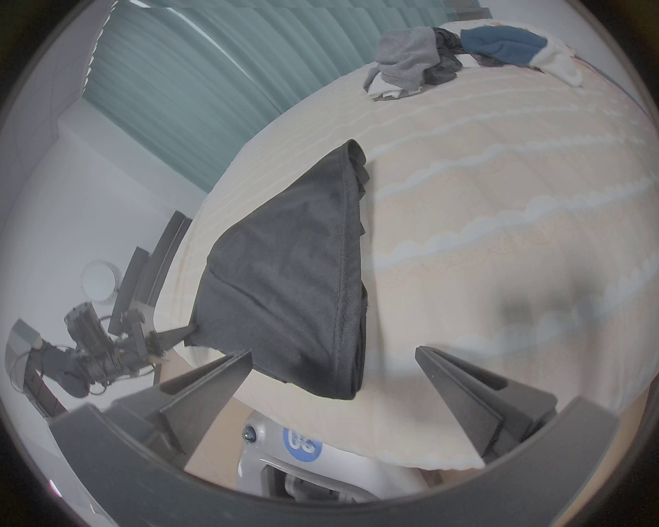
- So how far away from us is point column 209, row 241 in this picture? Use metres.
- 0.454m
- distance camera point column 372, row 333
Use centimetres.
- 11.9cm
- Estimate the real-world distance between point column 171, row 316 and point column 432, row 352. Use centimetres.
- 63.0cm
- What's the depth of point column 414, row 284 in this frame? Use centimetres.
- 11.7cm
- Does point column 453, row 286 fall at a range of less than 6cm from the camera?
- no
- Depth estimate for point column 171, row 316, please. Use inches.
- 16.1in
